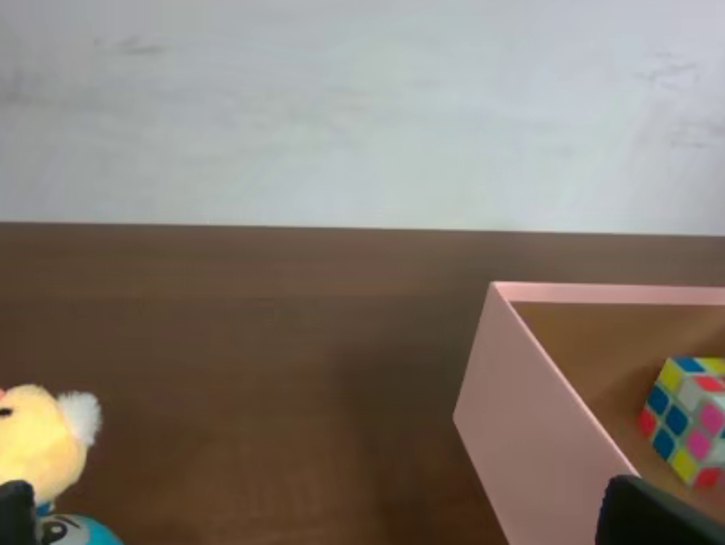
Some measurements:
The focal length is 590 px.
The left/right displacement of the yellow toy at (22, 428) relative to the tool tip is 12.4cm left.
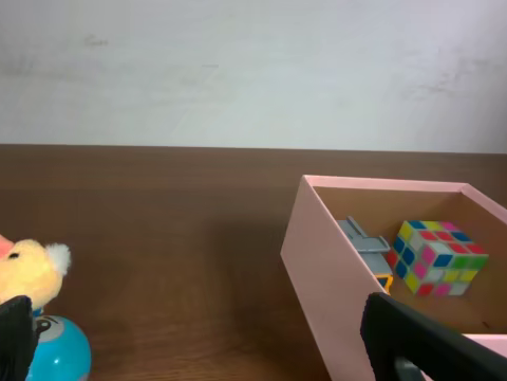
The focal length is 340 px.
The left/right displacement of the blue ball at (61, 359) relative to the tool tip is 8.5cm left.
